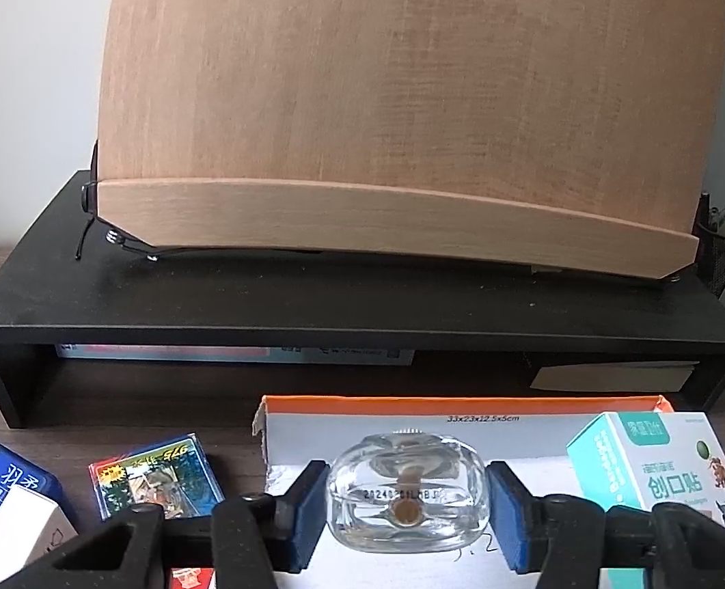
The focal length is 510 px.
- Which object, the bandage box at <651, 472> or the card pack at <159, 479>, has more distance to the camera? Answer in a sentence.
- I'd go with the card pack.
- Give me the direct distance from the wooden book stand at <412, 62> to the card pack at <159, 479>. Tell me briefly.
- Approximately 9.6 in.
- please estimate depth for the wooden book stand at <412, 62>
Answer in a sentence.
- The depth is 9.9 in.
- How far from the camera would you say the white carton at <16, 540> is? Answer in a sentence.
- The camera is 5.4 in from the white carton at <16, 540>.
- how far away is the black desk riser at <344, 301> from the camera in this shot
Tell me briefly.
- Estimated at 9.8 in.
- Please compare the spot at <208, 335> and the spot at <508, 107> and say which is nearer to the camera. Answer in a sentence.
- That's the spot at <208, 335>.
